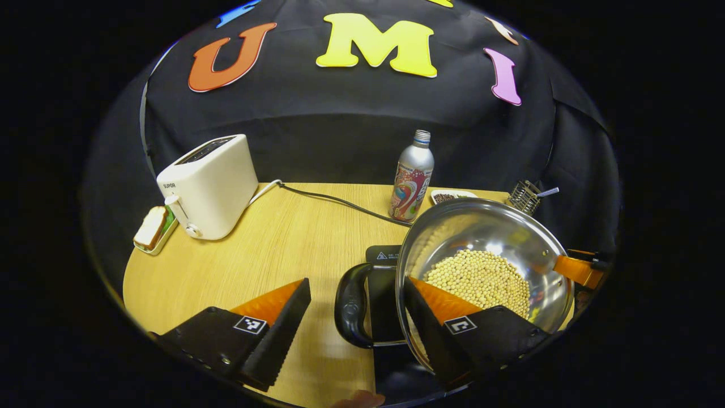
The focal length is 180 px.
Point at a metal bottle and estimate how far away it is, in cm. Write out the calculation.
Pixel: (412, 184)
Edge pixels: (396, 171), (430, 180)
Apparent size = √((430 − 396)² + (180 − 171)²) = 35 px
True size ≈ 5.9 cm
Distance from the camera = focal length × true size / apparent size = 180 × 5.9 / 35 = 30.3 cm
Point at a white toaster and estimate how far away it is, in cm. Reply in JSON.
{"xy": [207, 184], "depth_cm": 20.6}
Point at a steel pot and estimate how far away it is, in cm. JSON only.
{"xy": [487, 218], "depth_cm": 22.1}
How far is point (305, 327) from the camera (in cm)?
16.9
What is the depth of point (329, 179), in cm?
55.7
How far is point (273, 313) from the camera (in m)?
0.086
